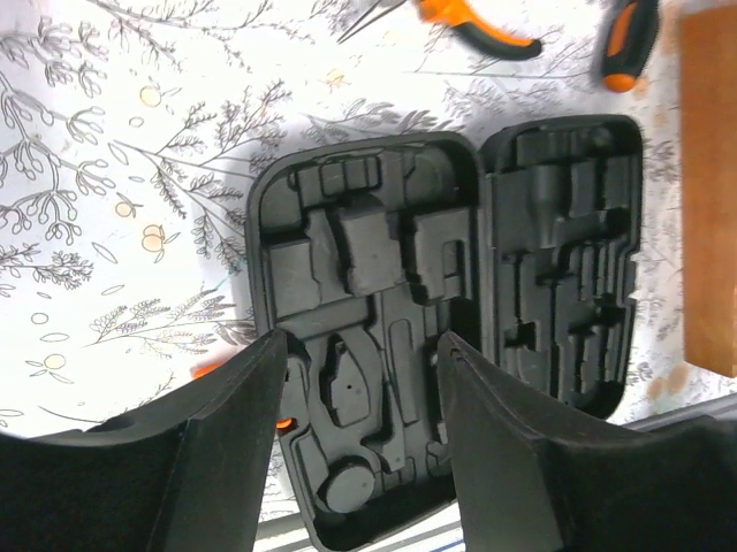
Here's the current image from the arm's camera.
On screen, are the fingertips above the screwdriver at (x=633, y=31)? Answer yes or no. no
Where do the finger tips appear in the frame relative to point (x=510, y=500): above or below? above
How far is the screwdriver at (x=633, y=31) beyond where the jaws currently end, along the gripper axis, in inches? 10
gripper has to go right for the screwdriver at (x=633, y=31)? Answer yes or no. yes
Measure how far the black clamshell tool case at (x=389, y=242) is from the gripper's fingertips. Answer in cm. 11
